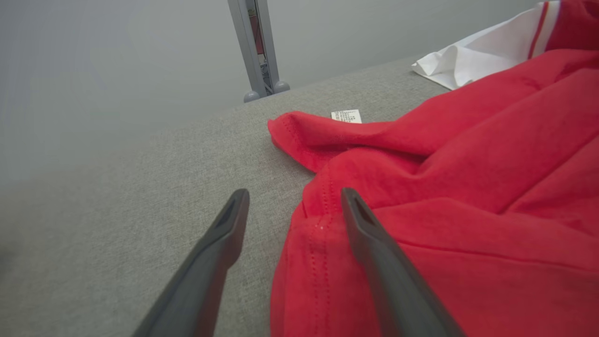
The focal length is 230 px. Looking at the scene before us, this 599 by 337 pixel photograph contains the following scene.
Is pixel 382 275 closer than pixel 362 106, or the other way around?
pixel 382 275

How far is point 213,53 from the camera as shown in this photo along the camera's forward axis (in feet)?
1.47

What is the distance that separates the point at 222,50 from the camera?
0.45 metres

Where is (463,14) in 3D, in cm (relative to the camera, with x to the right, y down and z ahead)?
(41.0, -41.0, 55.3)

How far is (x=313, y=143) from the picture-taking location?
0.16 m

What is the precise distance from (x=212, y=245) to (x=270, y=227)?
68 mm

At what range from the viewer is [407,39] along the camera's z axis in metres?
0.56

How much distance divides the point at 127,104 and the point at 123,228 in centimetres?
41.7

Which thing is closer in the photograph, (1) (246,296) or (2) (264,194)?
(1) (246,296)

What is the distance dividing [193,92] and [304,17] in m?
0.28

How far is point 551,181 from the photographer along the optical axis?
11.0cm

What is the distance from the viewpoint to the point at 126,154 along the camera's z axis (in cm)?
22.5

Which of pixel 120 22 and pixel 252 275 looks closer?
pixel 252 275

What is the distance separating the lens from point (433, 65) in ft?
0.79

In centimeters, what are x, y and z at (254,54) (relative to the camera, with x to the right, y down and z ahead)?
(-9.6, -26.0, 48.1)

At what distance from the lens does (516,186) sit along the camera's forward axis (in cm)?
11.6

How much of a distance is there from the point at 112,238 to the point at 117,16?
407 millimetres
